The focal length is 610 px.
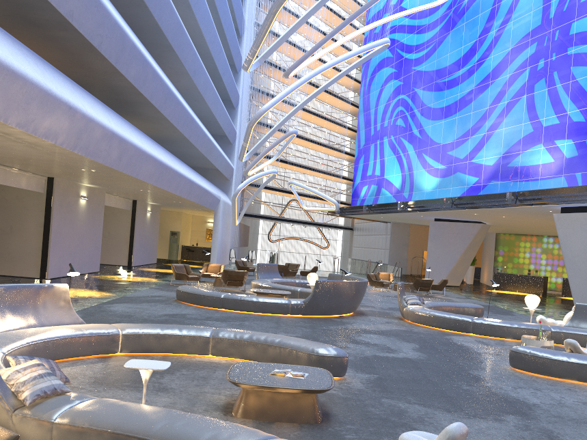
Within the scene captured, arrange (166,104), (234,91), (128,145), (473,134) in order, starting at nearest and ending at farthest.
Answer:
(128,145)
(166,104)
(473,134)
(234,91)

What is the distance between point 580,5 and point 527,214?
946cm

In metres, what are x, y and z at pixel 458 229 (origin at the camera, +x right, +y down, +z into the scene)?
(10.05, 0.61, 37.06)

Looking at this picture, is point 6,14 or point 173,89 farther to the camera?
point 173,89

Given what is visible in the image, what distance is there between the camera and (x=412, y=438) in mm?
5003

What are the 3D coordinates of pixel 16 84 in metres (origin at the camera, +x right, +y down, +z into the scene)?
(-4.42, -2.16, 9.71)

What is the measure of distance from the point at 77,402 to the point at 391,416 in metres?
3.51

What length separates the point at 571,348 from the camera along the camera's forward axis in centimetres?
1116

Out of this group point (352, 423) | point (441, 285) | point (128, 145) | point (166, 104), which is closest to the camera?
point (352, 423)

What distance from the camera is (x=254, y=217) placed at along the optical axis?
166 ft

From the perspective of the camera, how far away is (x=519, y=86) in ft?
92.5

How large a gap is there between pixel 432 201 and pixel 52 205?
18.9 m

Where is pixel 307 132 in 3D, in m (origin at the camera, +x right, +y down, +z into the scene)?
(1.33, -8.10, 56.82)

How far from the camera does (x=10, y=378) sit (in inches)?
191

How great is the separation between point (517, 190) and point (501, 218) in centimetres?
602

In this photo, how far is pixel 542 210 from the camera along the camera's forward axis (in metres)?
27.1

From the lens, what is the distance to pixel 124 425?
454 cm

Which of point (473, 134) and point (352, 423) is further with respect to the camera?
point (473, 134)

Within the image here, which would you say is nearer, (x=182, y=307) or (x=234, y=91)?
(x=182, y=307)

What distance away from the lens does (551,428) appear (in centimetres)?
684

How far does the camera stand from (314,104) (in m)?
57.5

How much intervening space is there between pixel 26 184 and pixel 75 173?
1927 millimetres

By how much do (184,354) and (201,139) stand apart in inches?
804
